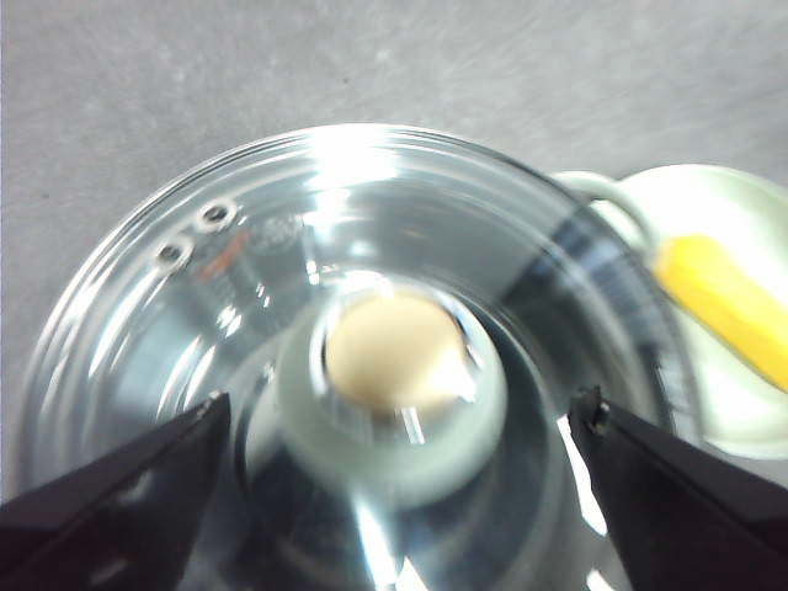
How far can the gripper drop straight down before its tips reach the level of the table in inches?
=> 8.1
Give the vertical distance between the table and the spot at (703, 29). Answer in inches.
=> 0.0
